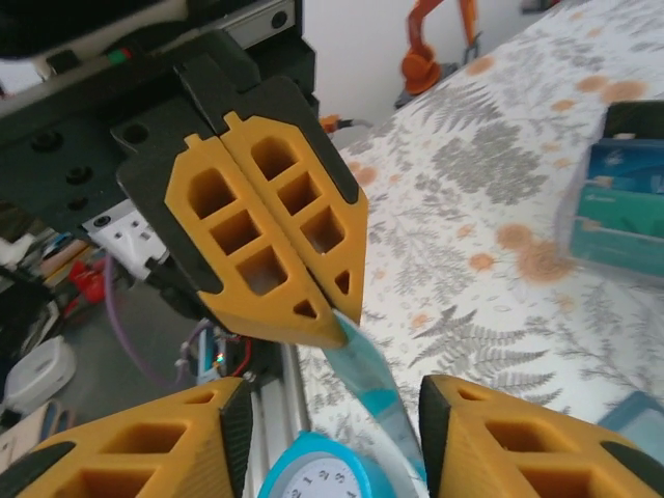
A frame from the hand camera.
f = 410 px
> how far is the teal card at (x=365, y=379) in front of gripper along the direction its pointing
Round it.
Roughly 1 in
